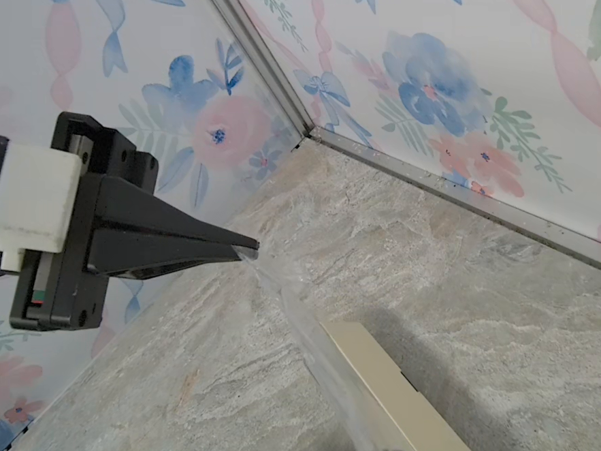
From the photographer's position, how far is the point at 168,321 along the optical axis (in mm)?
763

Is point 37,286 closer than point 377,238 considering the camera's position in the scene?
Yes

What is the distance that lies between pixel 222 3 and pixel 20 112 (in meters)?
0.318

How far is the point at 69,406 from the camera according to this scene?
0.770 meters

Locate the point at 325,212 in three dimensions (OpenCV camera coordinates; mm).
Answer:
(42, -18, 717)

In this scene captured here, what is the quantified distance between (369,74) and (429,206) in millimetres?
187

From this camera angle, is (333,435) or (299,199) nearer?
(333,435)

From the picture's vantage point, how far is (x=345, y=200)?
71.1 cm

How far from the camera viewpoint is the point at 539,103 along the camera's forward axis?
0.403 m

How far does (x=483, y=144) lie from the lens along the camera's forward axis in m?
0.518

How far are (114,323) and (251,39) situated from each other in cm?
51.5

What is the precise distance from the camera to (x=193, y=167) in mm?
868

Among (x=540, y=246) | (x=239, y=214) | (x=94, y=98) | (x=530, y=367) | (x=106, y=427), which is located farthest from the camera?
(x=239, y=214)

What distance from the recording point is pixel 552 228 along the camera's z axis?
506 mm

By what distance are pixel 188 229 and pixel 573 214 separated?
42.6cm

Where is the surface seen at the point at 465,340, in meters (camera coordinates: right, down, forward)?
(0.181, 0.117, 0.477)

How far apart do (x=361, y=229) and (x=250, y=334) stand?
20.1 centimetres

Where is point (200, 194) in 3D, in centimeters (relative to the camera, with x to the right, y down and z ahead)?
(-17.1, -5.3, 89.0)

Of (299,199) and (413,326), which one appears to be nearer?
(413,326)

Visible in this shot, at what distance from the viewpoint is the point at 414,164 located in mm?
691

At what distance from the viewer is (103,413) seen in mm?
717

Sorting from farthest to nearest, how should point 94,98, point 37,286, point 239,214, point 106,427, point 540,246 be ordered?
point 239,214 → point 94,98 → point 106,427 → point 540,246 → point 37,286

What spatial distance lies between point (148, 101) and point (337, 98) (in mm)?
300
